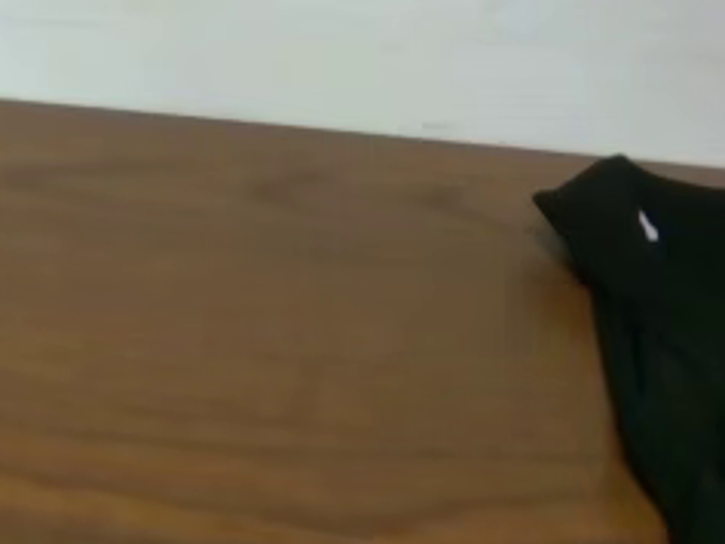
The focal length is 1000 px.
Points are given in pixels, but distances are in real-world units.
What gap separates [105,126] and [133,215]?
0.109 metres

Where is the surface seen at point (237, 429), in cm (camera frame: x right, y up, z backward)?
(-4.7, -5.8, -36.1)

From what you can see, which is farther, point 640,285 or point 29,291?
point 640,285

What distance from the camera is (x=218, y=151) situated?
1.843 feet

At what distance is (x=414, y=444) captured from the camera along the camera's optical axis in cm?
37.2

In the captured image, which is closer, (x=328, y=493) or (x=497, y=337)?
(x=328, y=493)

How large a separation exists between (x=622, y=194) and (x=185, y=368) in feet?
0.868

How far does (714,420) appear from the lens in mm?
394

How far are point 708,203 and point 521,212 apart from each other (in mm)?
98

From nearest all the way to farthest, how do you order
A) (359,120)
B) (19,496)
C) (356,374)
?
(19,496), (356,374), (359,120)

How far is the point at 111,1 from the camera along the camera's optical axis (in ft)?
1.860

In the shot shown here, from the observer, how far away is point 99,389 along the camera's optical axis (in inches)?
14.40

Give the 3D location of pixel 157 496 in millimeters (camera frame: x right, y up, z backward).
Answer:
(-69, -75, -324)

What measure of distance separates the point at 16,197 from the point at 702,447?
1.069 feet

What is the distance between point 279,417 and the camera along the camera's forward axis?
0.370m

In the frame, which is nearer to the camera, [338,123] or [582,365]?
[582,365]

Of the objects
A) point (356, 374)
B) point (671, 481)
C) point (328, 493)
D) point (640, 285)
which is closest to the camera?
point (328, 493)

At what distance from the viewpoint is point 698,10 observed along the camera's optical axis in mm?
592

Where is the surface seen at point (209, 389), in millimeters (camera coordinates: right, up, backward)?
(-59, -45, -377)

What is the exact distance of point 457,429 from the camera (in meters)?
0.383

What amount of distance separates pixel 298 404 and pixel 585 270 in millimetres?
172

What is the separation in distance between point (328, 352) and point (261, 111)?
0.791 ft

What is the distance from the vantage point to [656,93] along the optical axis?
616 mm
